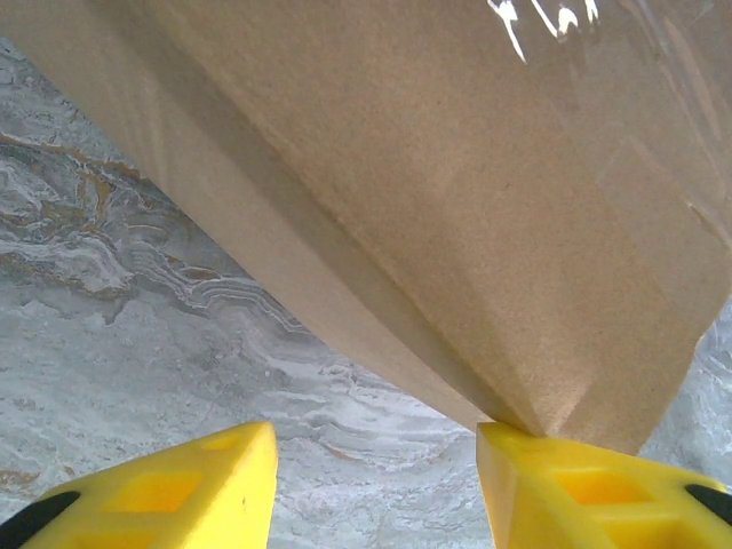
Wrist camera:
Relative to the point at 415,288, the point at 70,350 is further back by 11 cm.
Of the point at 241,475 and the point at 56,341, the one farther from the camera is the point at 56,341.
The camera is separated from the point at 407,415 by 25 cm.
